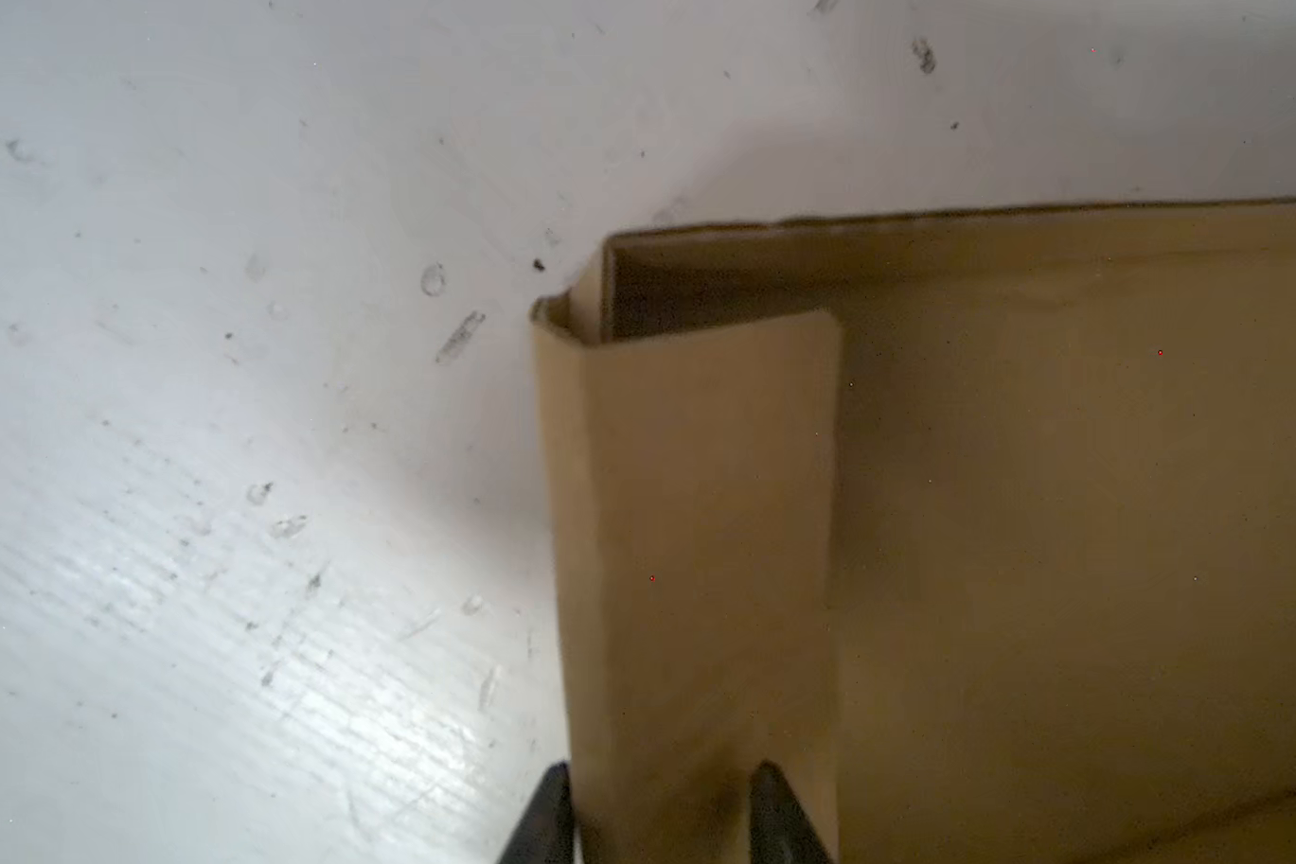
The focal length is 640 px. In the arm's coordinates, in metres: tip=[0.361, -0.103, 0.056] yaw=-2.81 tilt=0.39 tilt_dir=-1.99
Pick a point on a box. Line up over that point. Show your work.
Box: at (1070, 522)
Going straight down, the gripper lands at: (659, 790)
Error right in the picture ≈ 0.113 m
Error up in the picture ≈ 0.018 m
Picture right, in the arm's axes = (cos(yaw), sin(yaw)) = (cos(-2.81), sin(-2.81)) = (-0.946, -0.326)
Picture up, in the arm's axes = (-sin(yaw), cos(yaw)) = (0.326, -0.946)
Move = error right × picture right + error up × picture up = 0.113 × (-0.946, -0.326) + 0.018 × (0.326, -0.946) = (-0.101, -0.054) m
New position = tip + move = (0.361, -0.103) + (-0.101, -0.054) = (0.260, -0.157) m
Distance to move = √((-0.101)² + (-0.054)²) = 0.115 m
Lined up before the move (within 0.02 m)? 0.115 ≥ 0.02, so no
